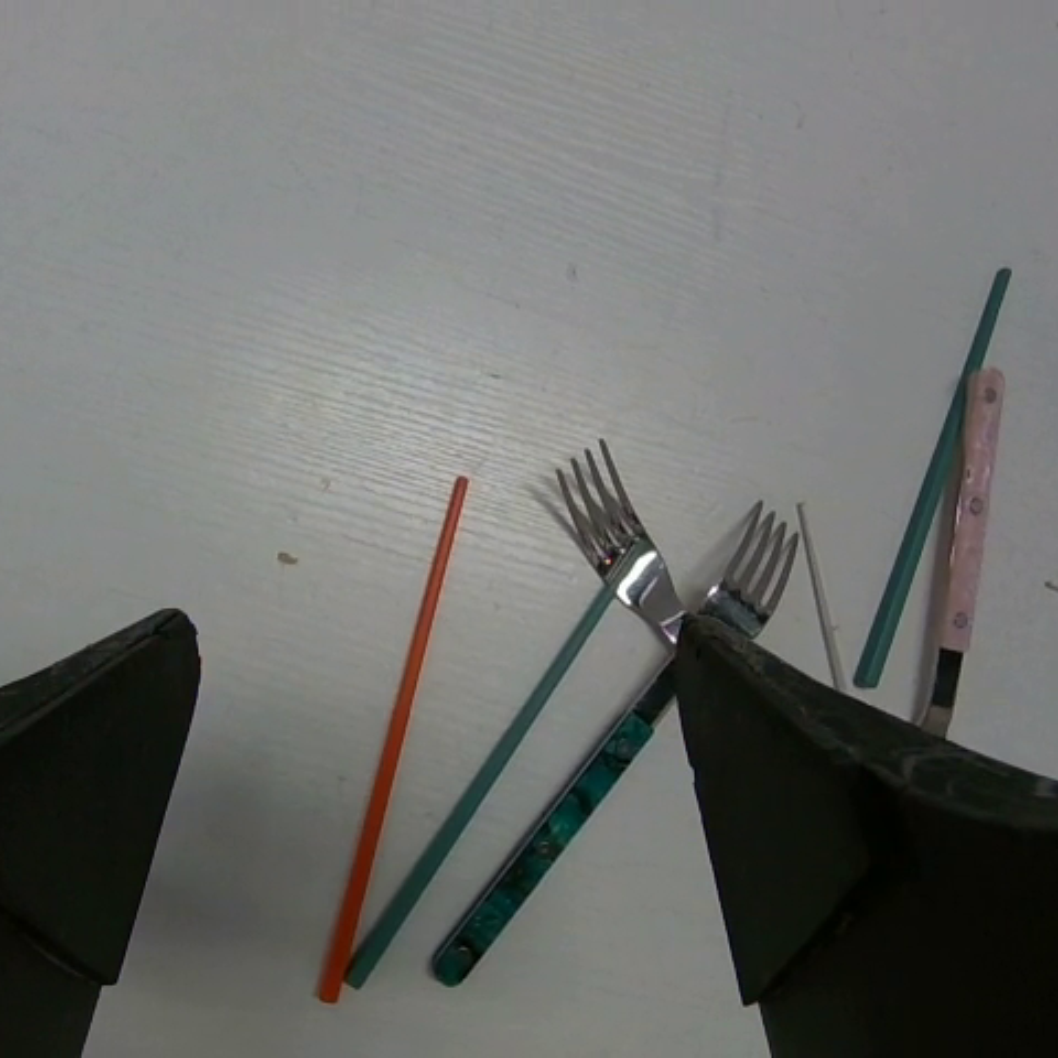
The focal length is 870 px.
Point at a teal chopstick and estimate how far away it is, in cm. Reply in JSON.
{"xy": [389, 924], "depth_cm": 30.2}
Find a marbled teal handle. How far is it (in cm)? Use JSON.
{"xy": [624, 739], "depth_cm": 31.1}
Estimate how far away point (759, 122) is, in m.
0.348
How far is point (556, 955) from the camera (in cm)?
31.2
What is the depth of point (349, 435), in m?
0.312
